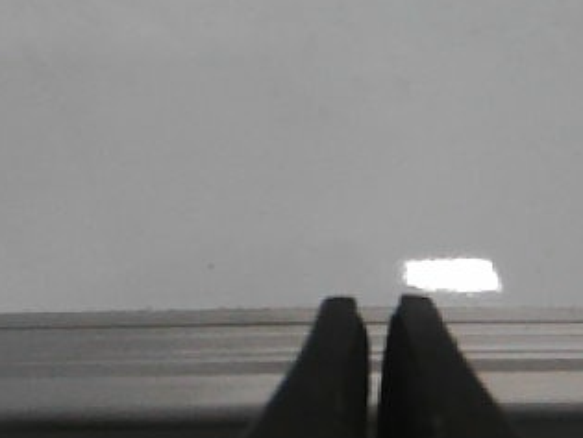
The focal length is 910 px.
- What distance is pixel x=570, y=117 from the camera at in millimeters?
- 174 mm.
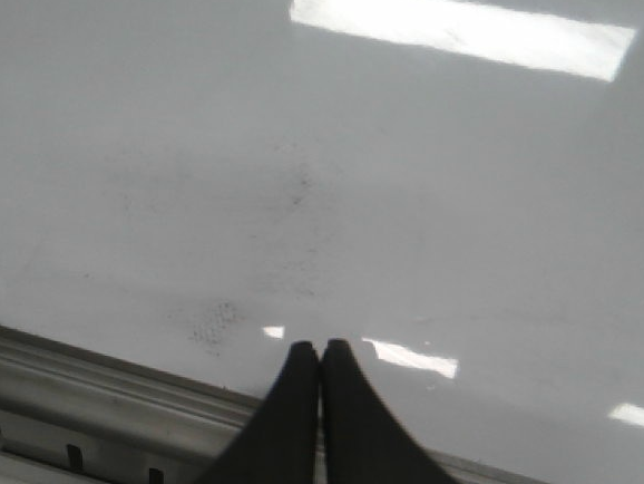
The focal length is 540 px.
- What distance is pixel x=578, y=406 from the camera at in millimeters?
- 156 mm.
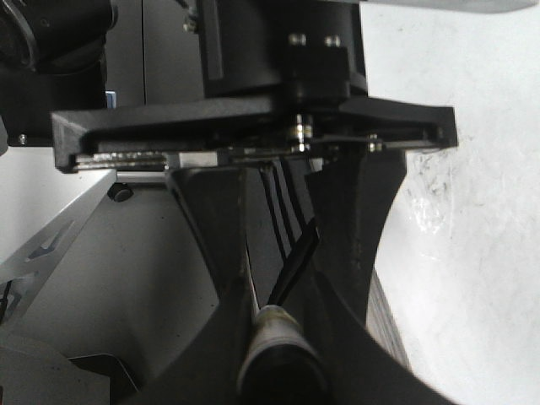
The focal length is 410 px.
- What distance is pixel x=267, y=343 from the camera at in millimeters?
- 80 mm.
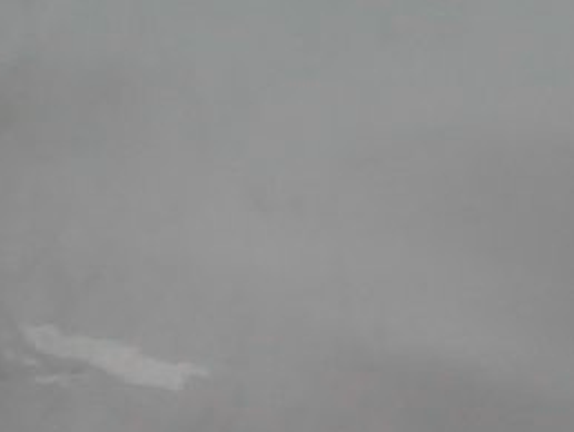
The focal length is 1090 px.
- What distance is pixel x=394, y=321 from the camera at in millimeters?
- 253 mm.
